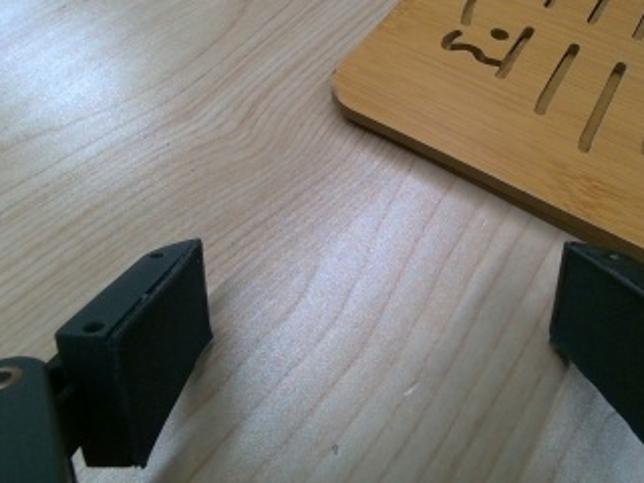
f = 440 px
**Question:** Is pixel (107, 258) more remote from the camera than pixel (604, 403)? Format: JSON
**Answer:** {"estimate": true}

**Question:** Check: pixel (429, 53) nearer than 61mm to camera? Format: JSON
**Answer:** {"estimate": false}

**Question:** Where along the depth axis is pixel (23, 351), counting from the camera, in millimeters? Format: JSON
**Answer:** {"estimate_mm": 102}

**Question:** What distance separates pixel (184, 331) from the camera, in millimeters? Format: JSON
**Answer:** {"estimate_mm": 81}

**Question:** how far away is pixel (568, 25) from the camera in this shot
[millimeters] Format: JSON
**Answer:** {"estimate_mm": 138}

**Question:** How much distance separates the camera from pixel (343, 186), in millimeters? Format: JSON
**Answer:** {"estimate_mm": 121}

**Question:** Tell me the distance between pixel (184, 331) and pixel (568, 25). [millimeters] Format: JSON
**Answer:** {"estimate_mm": 149}

